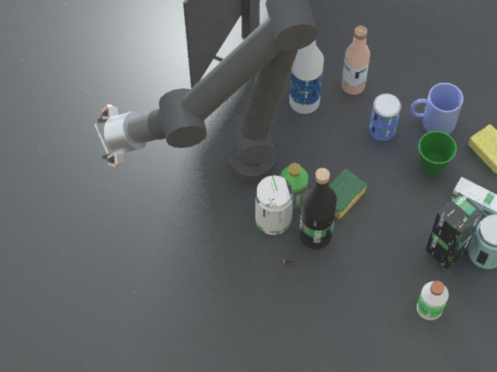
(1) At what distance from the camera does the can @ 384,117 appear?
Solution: 2.63 meters.
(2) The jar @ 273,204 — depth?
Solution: 2.48 meters.
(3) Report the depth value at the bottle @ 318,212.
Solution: 2.43 meters.
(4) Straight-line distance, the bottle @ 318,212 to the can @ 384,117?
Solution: 0.35 meters.
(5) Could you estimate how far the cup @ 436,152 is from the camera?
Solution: 2.71 meters.
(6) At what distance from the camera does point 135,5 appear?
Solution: 2.93 meters.
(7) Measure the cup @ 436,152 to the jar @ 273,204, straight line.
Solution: 0.48 meters.
